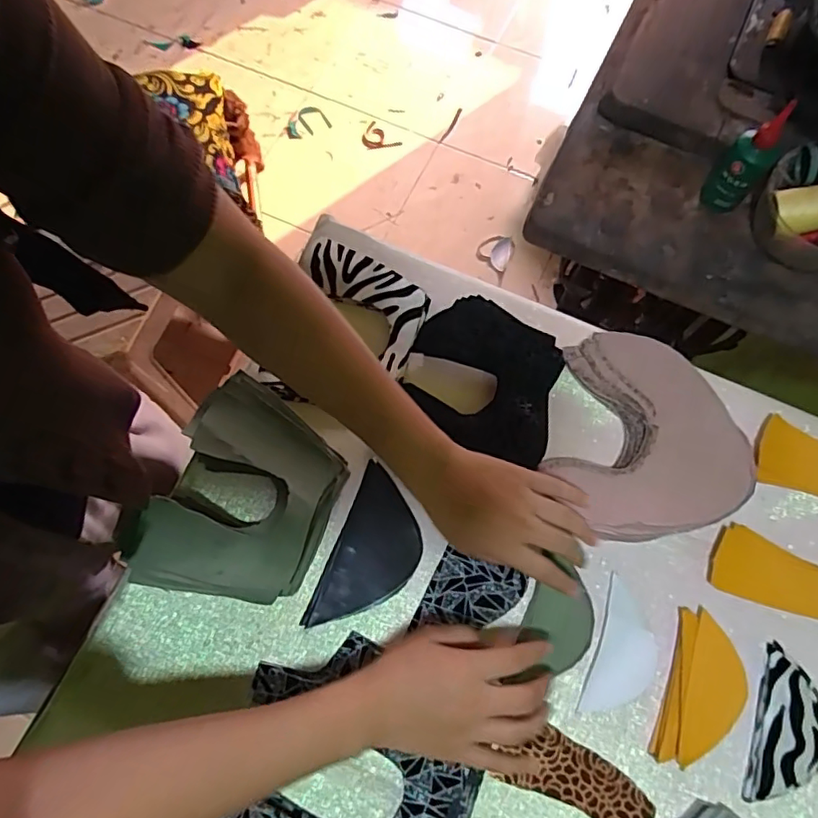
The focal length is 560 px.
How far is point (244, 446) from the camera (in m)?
0.457
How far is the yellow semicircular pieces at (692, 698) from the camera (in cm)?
44.3
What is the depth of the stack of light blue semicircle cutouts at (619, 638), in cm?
45.6
